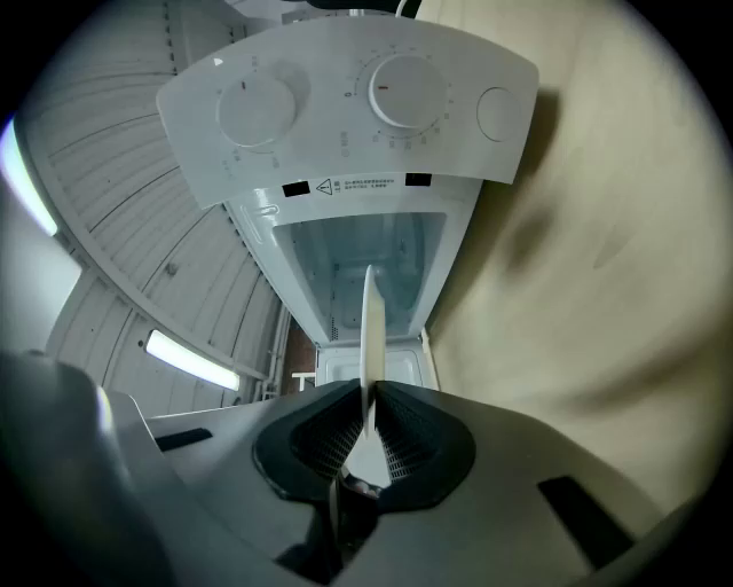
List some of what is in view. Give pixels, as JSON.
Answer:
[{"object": "plate", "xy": [369, 334]}]

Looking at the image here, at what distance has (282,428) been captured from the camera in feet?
0.159

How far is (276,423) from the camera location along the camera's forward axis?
0.165ft

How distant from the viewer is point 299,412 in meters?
0.059
